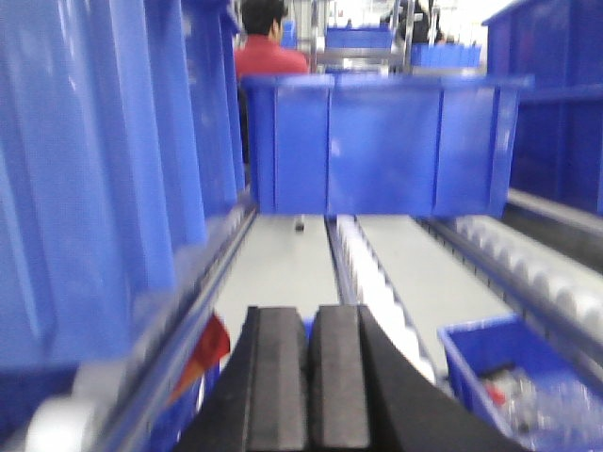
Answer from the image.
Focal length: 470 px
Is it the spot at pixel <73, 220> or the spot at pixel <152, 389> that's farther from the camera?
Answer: spot at pixel <152, 389>
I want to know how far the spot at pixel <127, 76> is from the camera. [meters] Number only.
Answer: 0.216
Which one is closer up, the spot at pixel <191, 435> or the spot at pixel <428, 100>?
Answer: spot at pixel <191, 435>
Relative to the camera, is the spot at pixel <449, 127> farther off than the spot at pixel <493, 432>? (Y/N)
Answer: Y
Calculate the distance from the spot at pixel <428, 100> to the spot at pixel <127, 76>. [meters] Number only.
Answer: 0.428
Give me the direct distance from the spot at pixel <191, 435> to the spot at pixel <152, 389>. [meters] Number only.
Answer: 0.225
